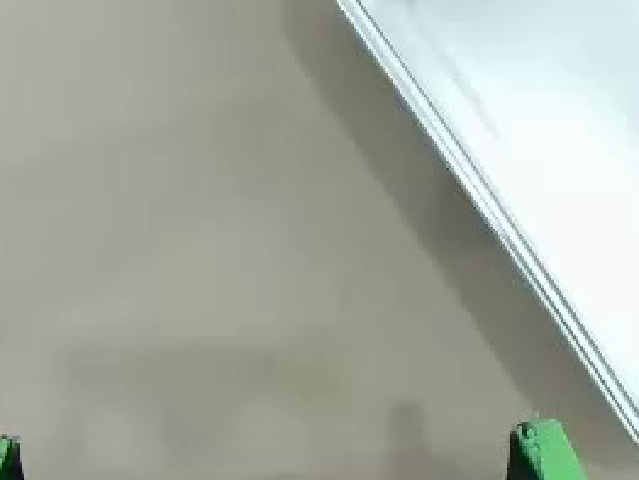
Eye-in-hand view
The z-distance from the camera to the spot at (340, 471) is 24.7 cm.
The camera is separated from the spot at (267, 118) by 25.5 cm.
The distance from the camera to the spot at (189, 383) is 25.1 cm.
The camera is separated from the spot at (308, 408) by 24.8 cm.
Between the spot at (308, 408) and the spot at (267, 118), the distance is 8.4 cm.
In camera coordinates, the spot at (128, 288) has a depth of 25.4 cm.
The distance from the camera to the spot at (118, 225) is 25.5 cm.
